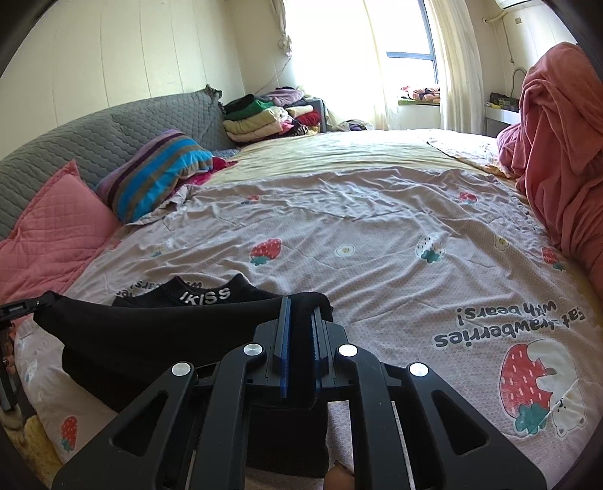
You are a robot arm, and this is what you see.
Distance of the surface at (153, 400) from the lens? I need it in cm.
approx. 4.6 cm
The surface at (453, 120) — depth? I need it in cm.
approx. 188.8 cm
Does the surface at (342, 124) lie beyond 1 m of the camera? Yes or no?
yes
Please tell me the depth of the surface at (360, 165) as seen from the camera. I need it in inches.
approx. 30.2 in
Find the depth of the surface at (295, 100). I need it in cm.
approx. 198.3 cm
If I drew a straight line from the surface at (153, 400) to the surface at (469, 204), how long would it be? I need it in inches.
approx. 23.2 in
